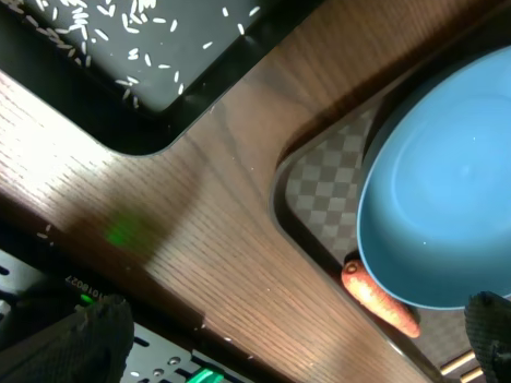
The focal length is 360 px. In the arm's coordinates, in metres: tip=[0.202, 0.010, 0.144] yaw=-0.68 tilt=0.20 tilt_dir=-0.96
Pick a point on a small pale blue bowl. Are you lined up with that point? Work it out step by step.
Small pale blue bowl: at (503, 166)
Spot straight below the gripper: (249, 124)
Gap right in the image ≈ 0.193 m
Gap up in the image ≈ -0.041 m
Image right, in the arm's axes = (cos(yaw), sin(yaw)) = (cos(-0.68), sin(-0.68)) = (0.778, -0.629)
Image up, in the arm's axes = (-sin(yaw), cos(yaw)) = (0.629, 0.778)
Move = gap right * image right + gap up * image up = 0.193 * (0.778, -0.629) + (-0.041) * (0.629, 0.778) = (0.124, -0.153) m
Target = tip + move = (0.202, 0.010) + (0.124, -0.153) = (0.326, -0.143) m
Length of the move = sqrt(0.124^2 + (-0.153)^2) = 0.197 m
Lined up (within 0.02 m)? 0.197 >= 0.02, so no
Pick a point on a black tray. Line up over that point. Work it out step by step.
Black tray: at (137, 132)
Spot straight below the gripper: (249, 124)
Gap right in the image ≈ -0.063 m
Gap up in the image ≈ 0.005 m, after correcting for the viewing angle (in raw pixels, the point is below the landing spot)
Image right, in the arm's axes = (cos(yaw), sin(yaw)) = (cos(-0.68), sin(-0.68)) = (0.778, -0.629)
Image up, in the arm's axes = (-sin(yaw), cos(yaw)) = (0.629, 0.778)
Move = gap right * image right + gap up * image up = -0.063 * (0.778, -0.629) + 0.005 * (0.629, 0.778) = (-0.046, 0.044) m
Target = tip + move = (0.202, 0.010) + (-0.046, 0.044) = (0.156, 0.054) m
Length of the move = sqrt((-0.046)^2 + 0.044^2) = 0.064 m
Lined up before the move (within 0.02 m)? 0.064 >= 0.02, so no
